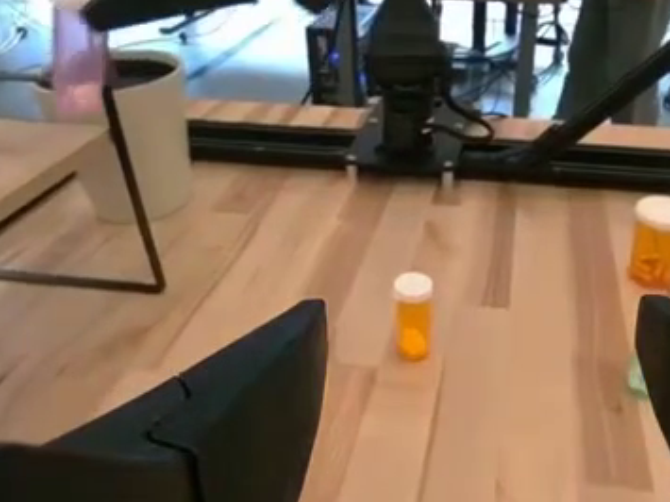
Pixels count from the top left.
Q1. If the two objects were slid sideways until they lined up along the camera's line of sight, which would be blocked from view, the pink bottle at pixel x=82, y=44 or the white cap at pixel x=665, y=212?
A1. the white cap

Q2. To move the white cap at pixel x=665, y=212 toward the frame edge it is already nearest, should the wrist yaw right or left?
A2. left

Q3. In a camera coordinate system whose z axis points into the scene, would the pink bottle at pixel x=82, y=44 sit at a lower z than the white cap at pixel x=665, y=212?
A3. yes

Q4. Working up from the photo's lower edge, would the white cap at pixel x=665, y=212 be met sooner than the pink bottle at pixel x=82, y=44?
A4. yes

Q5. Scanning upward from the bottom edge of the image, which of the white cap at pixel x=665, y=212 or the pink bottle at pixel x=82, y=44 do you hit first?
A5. the white cap

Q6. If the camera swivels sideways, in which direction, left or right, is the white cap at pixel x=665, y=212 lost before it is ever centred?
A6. left

